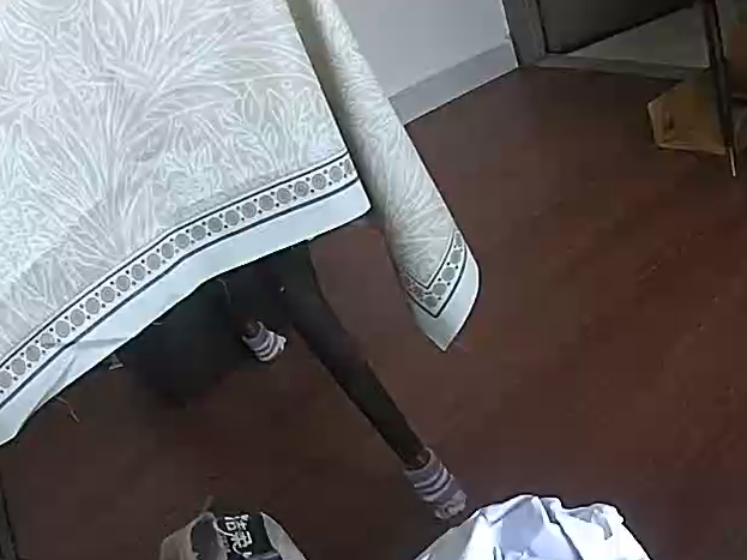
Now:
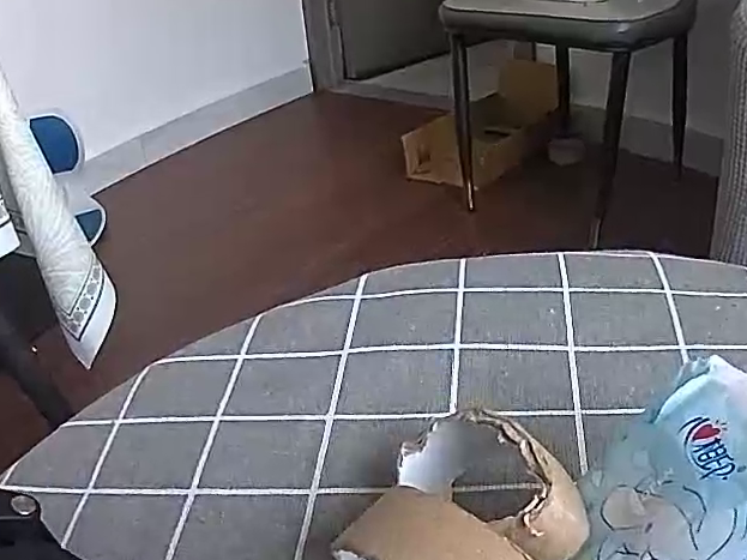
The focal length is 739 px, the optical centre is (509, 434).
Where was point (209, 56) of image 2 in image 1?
[410, 36]
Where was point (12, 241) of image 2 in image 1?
[363, 202]
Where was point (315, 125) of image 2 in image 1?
[530, 100]
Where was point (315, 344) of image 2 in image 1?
out of view
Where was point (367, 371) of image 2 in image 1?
out of view
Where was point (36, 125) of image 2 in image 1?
hidden
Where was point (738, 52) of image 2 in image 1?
out of view
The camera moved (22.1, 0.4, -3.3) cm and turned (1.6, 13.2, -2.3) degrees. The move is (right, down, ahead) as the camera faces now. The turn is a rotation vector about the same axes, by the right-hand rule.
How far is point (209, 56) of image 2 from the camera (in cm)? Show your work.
In image 1: (410, 36)
Lens distortion: too large to triangulate
Depth ≈ 185.7 cm
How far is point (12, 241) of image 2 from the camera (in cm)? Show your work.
In image 1: (363, 202)
Lens distortion: too large to triangulate
Depth ≈ 53.6 cm
